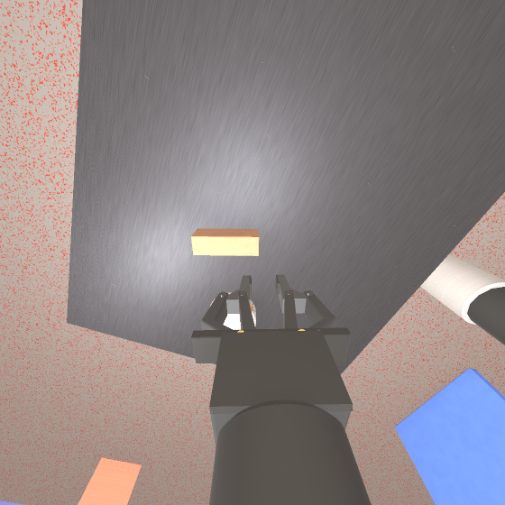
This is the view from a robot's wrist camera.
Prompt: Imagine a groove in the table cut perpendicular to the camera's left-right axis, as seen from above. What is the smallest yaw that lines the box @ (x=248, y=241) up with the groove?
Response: Roughly 90 degrees

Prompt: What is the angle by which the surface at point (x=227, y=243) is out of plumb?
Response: Roughly 90 degrees

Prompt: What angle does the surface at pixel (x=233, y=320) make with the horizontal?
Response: Roughly 0 degrees

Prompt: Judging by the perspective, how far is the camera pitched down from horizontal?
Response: Roughly 66 degrees

